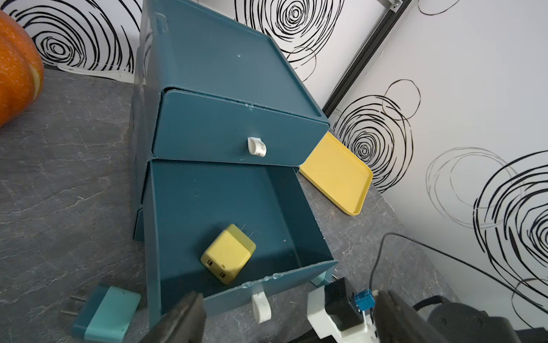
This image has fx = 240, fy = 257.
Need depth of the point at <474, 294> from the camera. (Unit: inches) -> 23.1 in
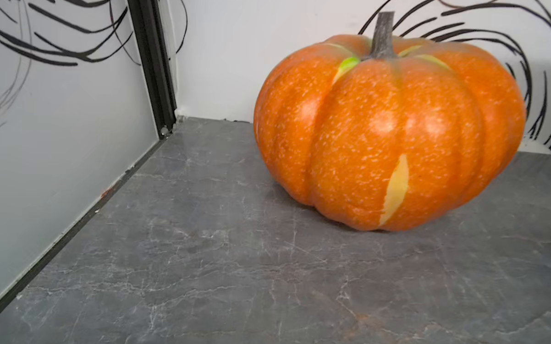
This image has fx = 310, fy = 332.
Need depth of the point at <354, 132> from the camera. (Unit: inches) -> 8.5 in
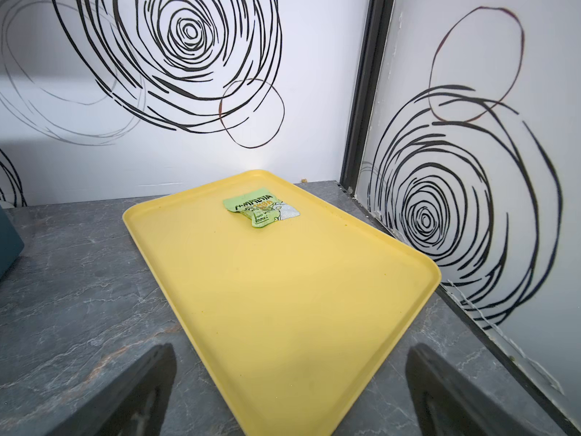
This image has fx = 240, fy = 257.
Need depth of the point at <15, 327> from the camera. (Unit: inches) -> 9.0 in
